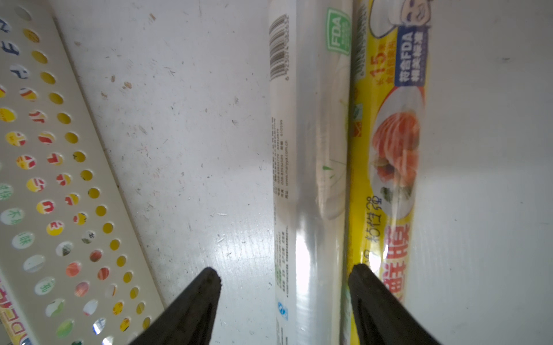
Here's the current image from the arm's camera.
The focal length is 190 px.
The shallow white plastic basket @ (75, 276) lies to the gripper's left.
The shallow white plastic basket lies ahead of the gripper tips, along the gripper axis, by 25 millimetres.
